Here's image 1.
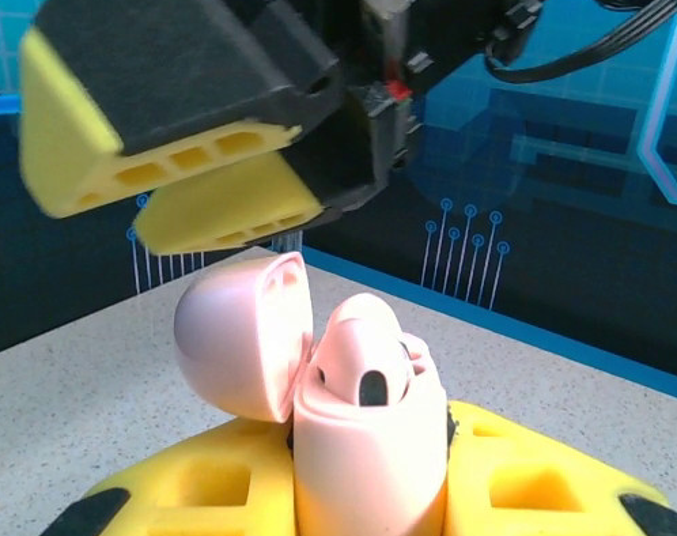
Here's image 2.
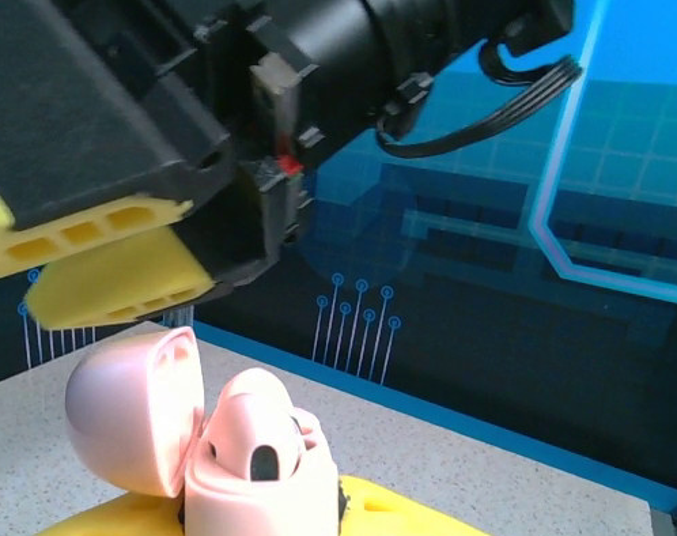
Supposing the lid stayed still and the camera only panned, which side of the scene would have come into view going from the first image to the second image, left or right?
right
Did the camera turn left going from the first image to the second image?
no
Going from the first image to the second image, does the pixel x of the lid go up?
no
